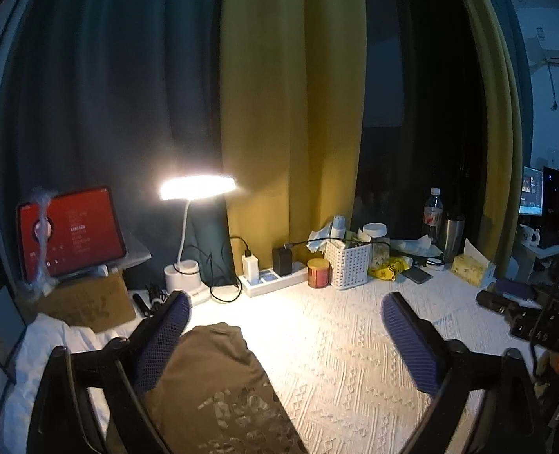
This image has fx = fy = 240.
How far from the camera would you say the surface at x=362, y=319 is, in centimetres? 46.4 cm
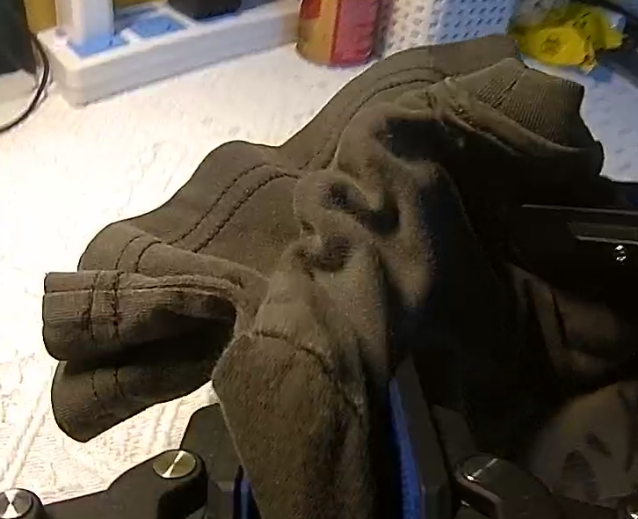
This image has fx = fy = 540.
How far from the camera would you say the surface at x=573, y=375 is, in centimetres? 15.7 cm
